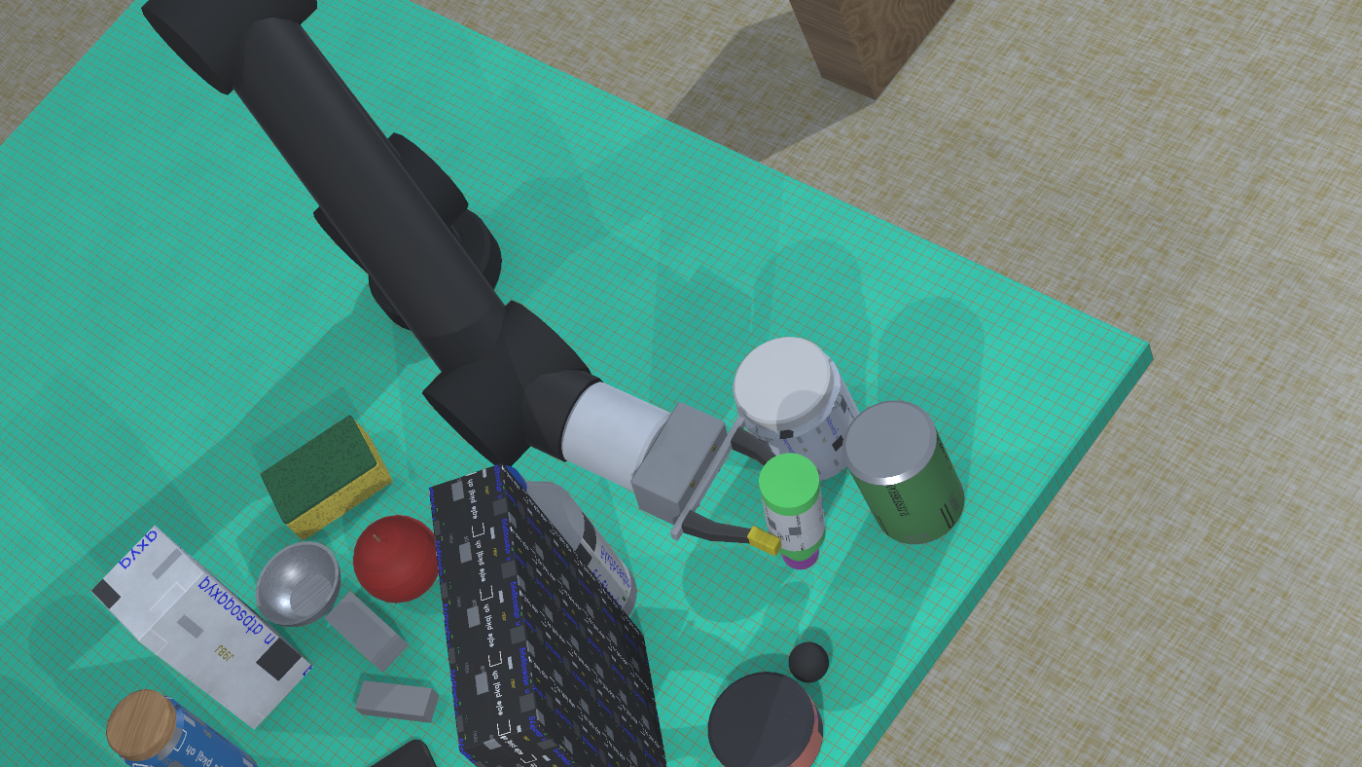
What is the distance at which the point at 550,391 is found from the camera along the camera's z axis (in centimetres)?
164.0

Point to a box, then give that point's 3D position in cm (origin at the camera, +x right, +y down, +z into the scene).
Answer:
(535, 639), at (-9.8, 17.2, 139.9)

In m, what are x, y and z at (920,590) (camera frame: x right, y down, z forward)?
(0.189, 0.163, 1.641)

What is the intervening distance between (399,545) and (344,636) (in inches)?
3.74

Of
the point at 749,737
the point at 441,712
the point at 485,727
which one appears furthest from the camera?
the point at 441,712

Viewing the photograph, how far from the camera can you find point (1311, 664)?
2386mm

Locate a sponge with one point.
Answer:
(326,478)

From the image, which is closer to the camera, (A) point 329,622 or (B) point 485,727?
(B) point 485,727

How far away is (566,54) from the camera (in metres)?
3.271

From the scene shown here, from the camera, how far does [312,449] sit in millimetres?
1864

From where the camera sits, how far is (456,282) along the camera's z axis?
1655 millimetres

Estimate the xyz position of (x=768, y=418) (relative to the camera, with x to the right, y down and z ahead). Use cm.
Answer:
(6.9, 2.7, 164.7)

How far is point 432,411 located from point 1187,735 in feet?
3.350

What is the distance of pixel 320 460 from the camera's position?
1854 millimetres

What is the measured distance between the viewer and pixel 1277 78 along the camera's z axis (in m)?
2.813

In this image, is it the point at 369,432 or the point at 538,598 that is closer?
the point at 538,598

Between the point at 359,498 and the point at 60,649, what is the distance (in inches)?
12.23

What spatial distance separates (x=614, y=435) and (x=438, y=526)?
21.4 centimetres

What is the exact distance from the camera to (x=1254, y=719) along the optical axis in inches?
93.48
